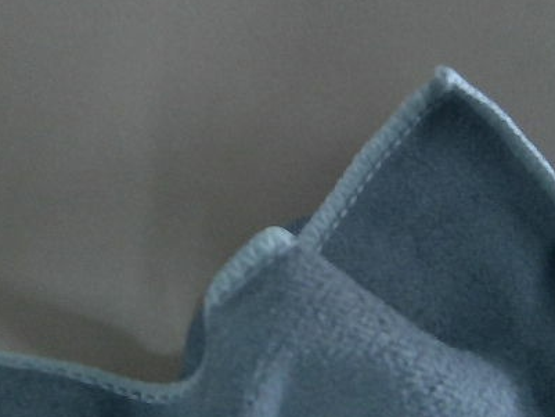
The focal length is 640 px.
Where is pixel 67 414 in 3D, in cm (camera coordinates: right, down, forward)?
(-5.5, 5.4, 17.5)

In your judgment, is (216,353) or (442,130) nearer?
(216,353)

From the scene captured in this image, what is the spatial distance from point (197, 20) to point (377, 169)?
2.58 inches

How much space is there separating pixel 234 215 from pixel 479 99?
77 millimetres

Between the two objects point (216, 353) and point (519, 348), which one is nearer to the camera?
point (216, 353)

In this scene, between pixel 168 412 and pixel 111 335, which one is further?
pixel 111 335

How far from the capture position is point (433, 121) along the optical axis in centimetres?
17.7

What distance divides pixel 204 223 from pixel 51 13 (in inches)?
2.80

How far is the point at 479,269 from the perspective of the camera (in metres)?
0.181

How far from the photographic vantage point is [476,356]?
0.557ft

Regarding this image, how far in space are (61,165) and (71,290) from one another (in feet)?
0.118

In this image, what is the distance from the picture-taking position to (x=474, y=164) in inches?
7.05

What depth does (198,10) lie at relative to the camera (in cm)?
17.8

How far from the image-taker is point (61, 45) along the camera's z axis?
17.9 centimetres

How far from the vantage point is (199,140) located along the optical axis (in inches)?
7.24

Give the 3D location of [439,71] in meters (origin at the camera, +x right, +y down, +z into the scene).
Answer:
(0.046, -0.039, 0.179)

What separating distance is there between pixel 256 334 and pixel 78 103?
0.272 ft

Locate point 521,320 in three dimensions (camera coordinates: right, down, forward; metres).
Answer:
(0.069, 0.032, 0.179)

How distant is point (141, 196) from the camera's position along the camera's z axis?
186 millimetres

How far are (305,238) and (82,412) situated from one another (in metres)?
0.074

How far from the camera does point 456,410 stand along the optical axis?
15.2 centimetres
